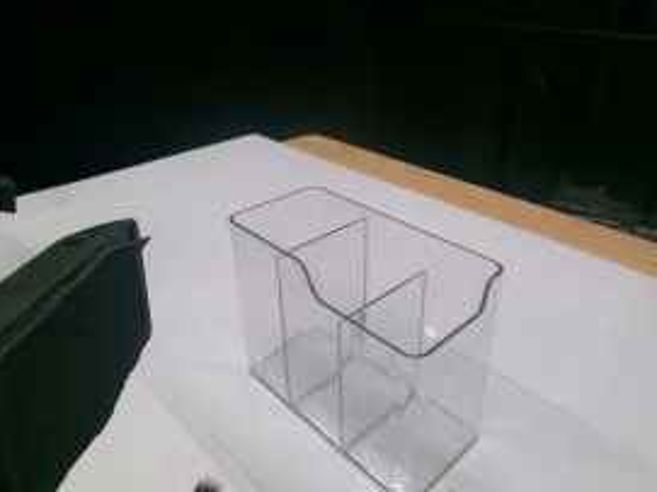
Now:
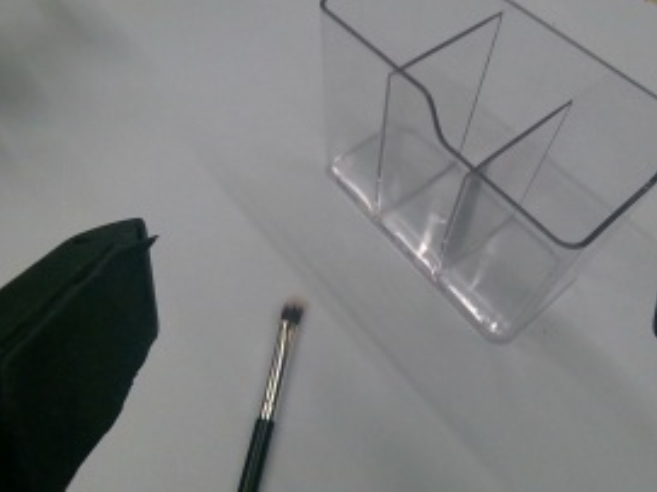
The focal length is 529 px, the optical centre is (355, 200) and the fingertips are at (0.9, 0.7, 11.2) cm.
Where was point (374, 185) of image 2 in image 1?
[286, 375]
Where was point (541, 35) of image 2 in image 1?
[396, 228]
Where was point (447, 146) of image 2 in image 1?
[322, 303]
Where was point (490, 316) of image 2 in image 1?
[398, 480]
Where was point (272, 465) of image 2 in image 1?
out of view
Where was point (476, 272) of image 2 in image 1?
[382, 442]
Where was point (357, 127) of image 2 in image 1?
[271, 331]
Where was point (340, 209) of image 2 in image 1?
[258, 401]
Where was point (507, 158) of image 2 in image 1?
[380, 316]
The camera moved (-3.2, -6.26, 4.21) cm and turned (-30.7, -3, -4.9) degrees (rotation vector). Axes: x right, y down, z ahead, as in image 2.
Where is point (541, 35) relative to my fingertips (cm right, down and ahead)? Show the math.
Same point in image 1: (396, 228)
Lens distortion: small
With the camera's turn undone = (396, 228) rotated by (30.7, 3, 4.9) degrees = (442, -72)
Shift in y = -72 - 35 = -107 px
Pixels from centre = -72 - 200 = -272 px
Depth = (focal length * move down - pixels from centre * move ahead) / shift = (529 * (-6.26) - (-272) * 4.21) / (-107) = (-3311.54 - (-1145.12)) / (-107) = -2166.42 / (-107) = 20.2 cm
Right of the camera = (x - centre x) * depth / focal length = (541 - 355) * 20.2 / 529 = 7.1 cm
Down from the camera = (y - centre y) * depth / focal length = (35 - 200) * 20.2 / 529 = -6.3 cm
From the fingertips = (right, down, depth) - fingertips = (7.1, -6.3, 20.2) - (0.9, 0.7, 11.2) = (6.2, -7.0, 9.0) cm
Is that point where the fingertips would close? no
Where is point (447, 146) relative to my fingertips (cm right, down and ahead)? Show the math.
Same point in image 1: (322, 303)
Lens distortion: small
With the camera's turn undone = (322, 303) rotated by (30.7, 3, 4.9) degrees = (353, 9)
Shift in y = 9 - 146 = -137 px
Pixels from centre = 9 - 200 = -191 px
Depth = (focal length * move down - pixels from centre * move ahead) / shift = (529 * (-6.26) - (-191) * 4.21) / (-137) = (-3311.54 - (-804.11)) / (-137) = -2507.43 / (-137) = 18.3 cm
Right of the camera = (x - centre x) * depth / focal length = (447 - 355) * 18.3 / 529 = 3.2 cm
Down from the camera = (y - centre y) * depth / focal length = (146 - 200) * 18.3 / 529 = -1.9 cm
From the fingertips = (right, down, depth) - fingertips = (3.2, -1.9, 18.3) - (0.9, 0.7, 11.2) = (2.3, -2.6, 7.1) cm
Is that point where the fingertips would close? no
